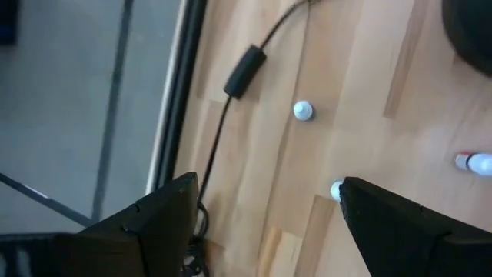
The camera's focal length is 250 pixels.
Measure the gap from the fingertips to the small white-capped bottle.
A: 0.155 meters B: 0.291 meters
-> A
